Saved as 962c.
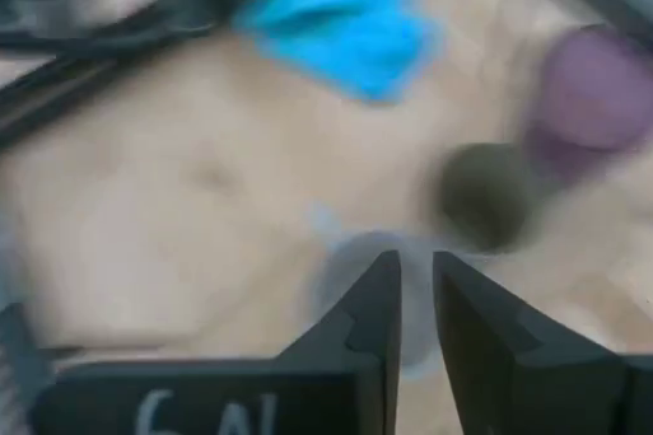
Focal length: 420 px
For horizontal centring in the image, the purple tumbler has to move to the left.
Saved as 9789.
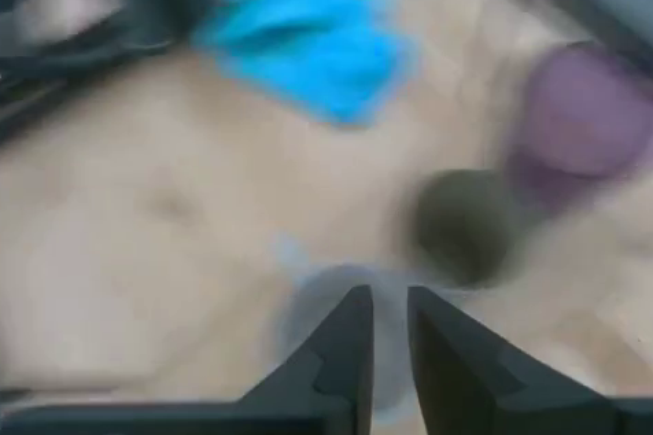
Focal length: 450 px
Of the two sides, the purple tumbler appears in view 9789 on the right.
